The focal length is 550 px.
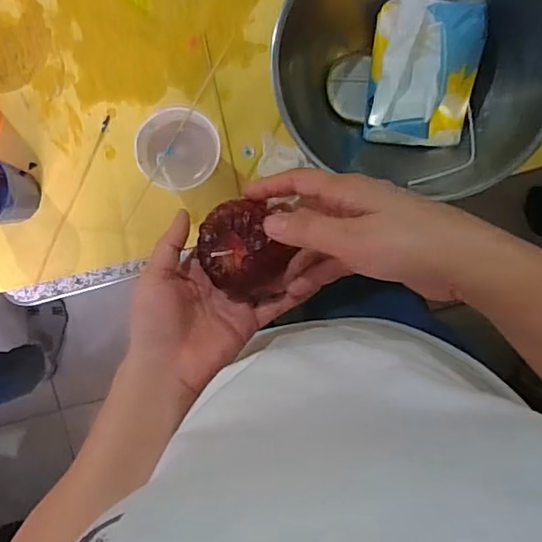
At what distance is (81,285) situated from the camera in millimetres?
561

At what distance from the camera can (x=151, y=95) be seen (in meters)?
0.55

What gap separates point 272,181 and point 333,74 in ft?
0.73

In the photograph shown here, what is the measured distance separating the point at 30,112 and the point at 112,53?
0.11 meters

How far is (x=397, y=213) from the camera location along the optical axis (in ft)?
1.05

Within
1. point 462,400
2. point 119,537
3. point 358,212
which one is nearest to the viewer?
point 119,537

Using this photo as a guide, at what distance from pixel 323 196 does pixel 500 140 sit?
0.796ft

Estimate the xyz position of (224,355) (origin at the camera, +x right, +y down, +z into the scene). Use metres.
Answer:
(-0.035, 0.059, 0.392)

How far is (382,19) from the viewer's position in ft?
1.64

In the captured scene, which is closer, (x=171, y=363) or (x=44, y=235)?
(x=171, y=363)

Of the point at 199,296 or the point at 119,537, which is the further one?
the point at 199,296

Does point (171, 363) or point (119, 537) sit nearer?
point (119, 537)

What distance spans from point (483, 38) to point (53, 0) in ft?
1.37

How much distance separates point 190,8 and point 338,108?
181mm

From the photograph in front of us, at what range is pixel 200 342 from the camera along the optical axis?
389 millimetres

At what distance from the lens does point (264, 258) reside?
1.271 ft

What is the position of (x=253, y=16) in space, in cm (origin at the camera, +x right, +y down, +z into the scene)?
(-1.9, -25.6, 54.1)

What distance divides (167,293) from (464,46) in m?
0.33

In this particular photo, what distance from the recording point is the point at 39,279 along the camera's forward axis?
1.837ft

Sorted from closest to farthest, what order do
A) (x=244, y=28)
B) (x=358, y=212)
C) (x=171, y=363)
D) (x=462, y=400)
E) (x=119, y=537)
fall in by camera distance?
1. (x=119, y=537)
2. (x=462, y=400)
3. (x=358, y=212)
4. (x=171, y=363)
5. (x=244, y=28)

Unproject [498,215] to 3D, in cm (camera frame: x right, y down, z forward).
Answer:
(43.9, -11.1, 115.0)

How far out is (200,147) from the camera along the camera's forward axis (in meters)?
0.50

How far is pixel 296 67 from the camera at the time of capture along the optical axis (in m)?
0.47
